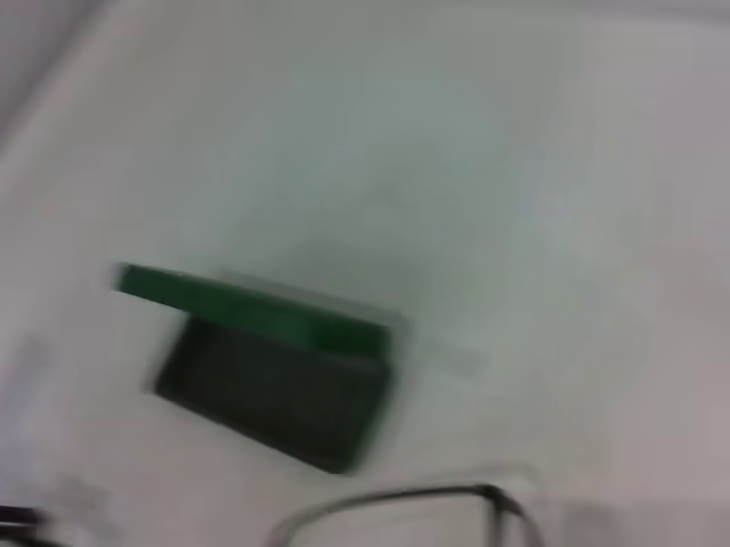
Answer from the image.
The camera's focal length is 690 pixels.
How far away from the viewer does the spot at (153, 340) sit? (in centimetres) 53.0 centimetres
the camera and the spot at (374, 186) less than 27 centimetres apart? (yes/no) no
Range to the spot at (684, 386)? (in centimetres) 32.0 centimetres
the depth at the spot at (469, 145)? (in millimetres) 460 millimetres
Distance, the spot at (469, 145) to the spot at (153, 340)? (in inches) 10.9 inches
